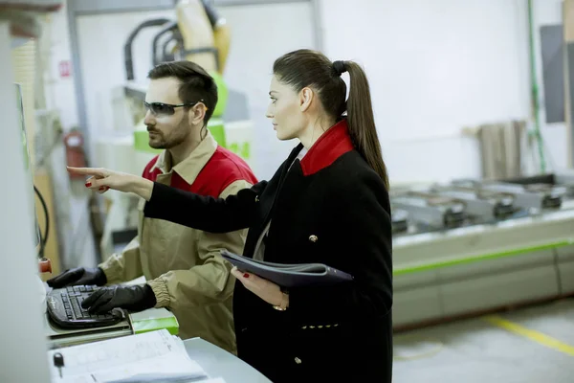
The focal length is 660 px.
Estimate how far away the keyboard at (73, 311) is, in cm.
186.7
